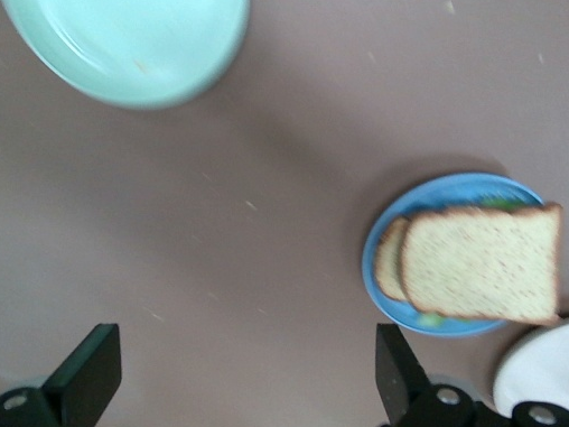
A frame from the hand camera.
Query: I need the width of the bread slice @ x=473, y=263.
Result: 143 mm.
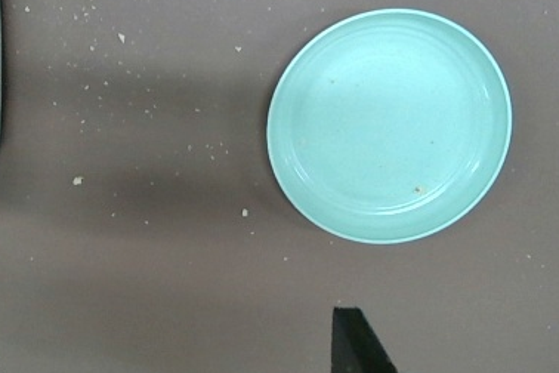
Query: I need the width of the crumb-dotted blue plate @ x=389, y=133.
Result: 201 mm.
